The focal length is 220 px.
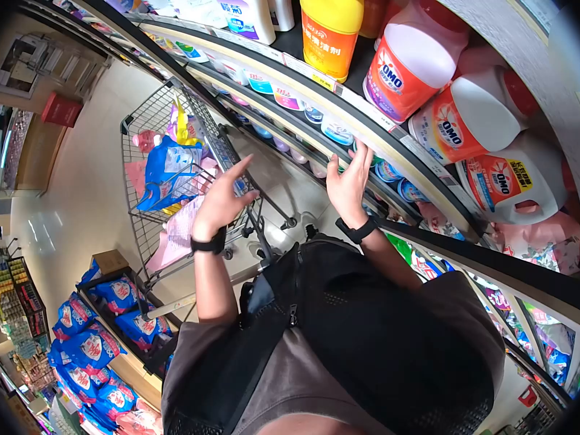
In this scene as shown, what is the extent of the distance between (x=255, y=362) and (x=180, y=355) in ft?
0.496

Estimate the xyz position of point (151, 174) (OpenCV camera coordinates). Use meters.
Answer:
(-0.437, -0.135, 0.597)

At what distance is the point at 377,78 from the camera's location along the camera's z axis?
24.0 centimetres

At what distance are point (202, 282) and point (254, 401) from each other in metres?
0.253

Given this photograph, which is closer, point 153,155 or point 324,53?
point 324,53

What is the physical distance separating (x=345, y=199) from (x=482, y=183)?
0.251m

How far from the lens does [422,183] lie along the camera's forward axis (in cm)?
31.2

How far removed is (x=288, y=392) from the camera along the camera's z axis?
15.8 centimetres

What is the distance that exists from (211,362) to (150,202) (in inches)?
22.75

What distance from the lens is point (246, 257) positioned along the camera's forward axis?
1466 millimetres

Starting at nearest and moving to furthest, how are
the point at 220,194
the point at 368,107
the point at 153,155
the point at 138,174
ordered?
the point at 368,107, the point at 220,194, the point at 153,155, the point at 138,174

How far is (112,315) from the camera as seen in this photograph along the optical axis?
114.8 cm

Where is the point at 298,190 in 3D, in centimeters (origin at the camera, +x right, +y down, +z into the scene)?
(5.7, -18.2, 149.3)

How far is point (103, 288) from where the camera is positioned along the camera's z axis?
1239 mm

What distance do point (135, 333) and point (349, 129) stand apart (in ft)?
5.989

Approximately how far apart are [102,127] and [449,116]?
2629 mm

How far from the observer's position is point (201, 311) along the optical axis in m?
0.382

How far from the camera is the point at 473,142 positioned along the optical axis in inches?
6.95

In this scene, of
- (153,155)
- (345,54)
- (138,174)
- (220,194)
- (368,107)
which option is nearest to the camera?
(345,54)

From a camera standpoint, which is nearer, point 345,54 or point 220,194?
point 345,54

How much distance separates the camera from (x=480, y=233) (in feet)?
0.996

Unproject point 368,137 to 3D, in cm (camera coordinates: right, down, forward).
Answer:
(12.3, -12.5, 31.8)
